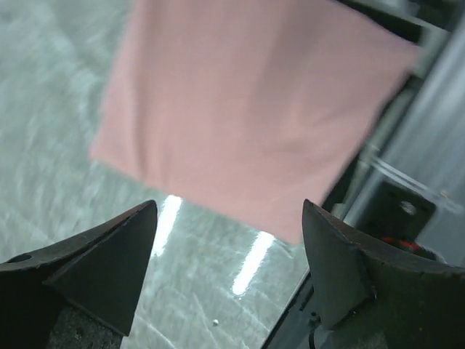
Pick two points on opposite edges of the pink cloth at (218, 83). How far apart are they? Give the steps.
Actual size ≈ 23.3 cm
Edges: (122, 45), (361, 142)
Size in pixels = √((361 - 122)² + (142 - 45)²) = 258 px
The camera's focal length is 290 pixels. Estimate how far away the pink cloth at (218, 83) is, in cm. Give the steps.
Depth = focal length · actual size / size in pixels = 290 · 23.3 / 258 = 26.2 cm
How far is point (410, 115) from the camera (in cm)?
29.3
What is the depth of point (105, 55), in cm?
30.5
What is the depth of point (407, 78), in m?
0.286
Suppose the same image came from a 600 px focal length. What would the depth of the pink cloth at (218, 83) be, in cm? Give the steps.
Depth = focal length · actual size / size in pixels = 600 · 23.3 / 258 = 54.2 cm
